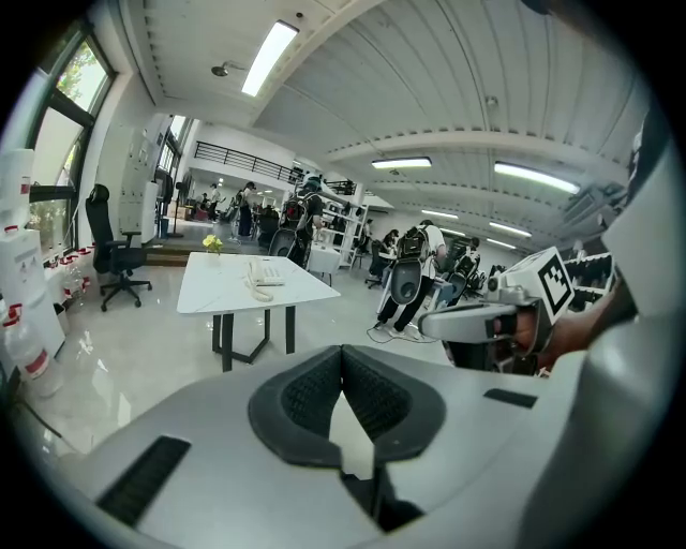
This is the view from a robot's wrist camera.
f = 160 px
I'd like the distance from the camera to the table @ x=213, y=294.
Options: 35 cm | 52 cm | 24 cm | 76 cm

52 cm

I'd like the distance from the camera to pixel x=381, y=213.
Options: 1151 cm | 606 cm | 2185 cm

606 cm

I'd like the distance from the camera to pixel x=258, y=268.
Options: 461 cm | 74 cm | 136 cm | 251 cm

74 cm

